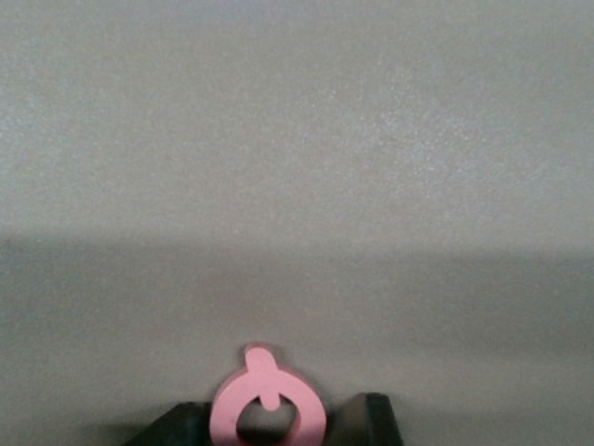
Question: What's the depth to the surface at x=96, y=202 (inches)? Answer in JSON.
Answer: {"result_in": 5.4}

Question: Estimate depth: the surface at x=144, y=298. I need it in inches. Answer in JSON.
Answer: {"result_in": 5.5}

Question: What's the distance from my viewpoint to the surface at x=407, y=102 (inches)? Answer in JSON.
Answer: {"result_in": 5.7}

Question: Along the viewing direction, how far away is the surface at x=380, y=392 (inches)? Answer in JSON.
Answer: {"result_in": 5.9}

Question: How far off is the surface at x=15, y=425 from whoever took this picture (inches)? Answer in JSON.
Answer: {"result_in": 5.4}

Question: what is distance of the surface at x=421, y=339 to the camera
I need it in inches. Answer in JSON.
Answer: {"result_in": 5.8}

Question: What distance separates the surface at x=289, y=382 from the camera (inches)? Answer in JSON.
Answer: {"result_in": 5.3}

